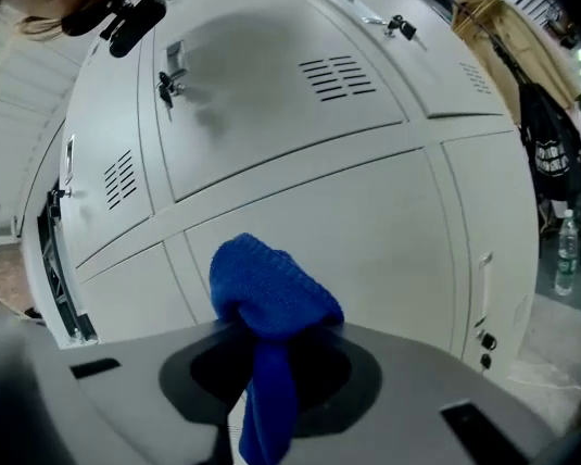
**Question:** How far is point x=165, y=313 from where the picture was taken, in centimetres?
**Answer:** 14.9 cm

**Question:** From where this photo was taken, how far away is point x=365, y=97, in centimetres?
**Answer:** 13.6 cm

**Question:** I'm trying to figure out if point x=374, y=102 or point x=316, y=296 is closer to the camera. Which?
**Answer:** point x=316, y=296

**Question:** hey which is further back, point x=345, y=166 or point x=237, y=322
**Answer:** point x=345, y=166

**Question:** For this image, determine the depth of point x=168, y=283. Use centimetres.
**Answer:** 14.7 cm

